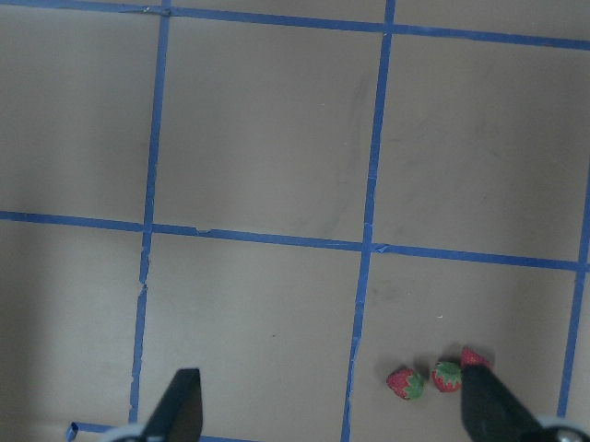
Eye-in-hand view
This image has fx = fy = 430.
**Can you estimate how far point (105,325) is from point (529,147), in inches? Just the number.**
19.9

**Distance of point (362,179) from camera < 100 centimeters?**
Yes.

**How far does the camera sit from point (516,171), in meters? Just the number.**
0.461

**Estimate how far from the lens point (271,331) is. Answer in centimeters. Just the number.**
47.9

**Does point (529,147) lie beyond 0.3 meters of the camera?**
Yes.

